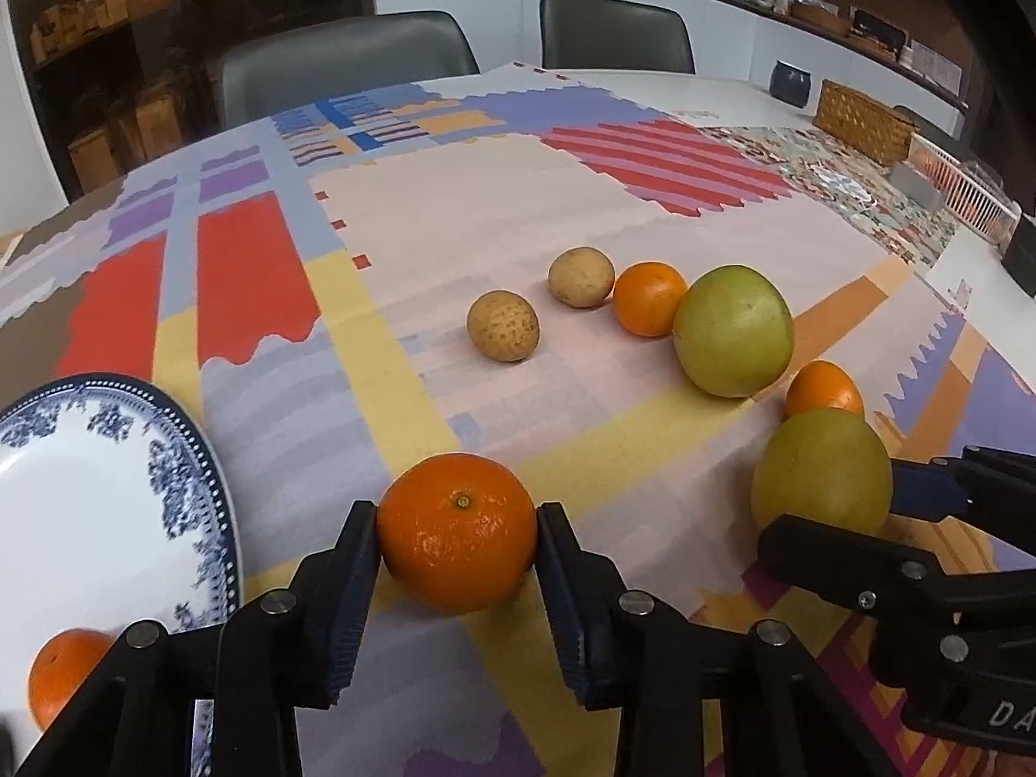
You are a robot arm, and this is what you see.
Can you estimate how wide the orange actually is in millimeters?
38 mm.
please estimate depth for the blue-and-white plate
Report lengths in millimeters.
140 mm.
